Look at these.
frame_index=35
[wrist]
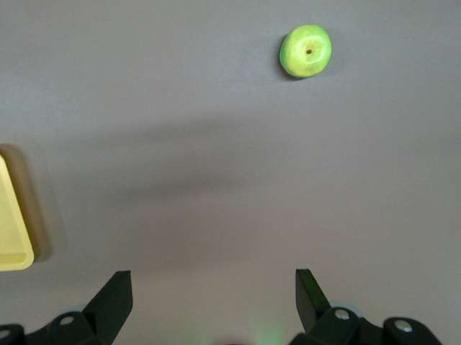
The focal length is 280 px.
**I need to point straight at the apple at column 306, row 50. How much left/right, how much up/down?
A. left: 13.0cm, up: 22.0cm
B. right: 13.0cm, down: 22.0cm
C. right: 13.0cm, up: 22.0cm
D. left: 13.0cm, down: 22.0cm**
C. right: 13.0cm, up: 22.0cm

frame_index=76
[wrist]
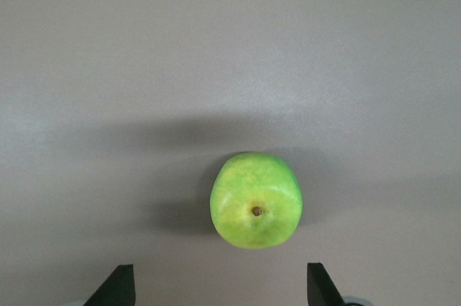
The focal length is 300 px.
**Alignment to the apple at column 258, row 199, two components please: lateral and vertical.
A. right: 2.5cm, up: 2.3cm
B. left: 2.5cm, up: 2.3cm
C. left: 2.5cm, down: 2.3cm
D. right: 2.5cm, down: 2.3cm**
A. right: 2.5cm, up: 2.3cm

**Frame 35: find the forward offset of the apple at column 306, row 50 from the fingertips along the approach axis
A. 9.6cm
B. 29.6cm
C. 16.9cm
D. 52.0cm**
B. 29.6cm

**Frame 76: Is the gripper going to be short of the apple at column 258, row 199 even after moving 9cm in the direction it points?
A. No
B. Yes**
A. No

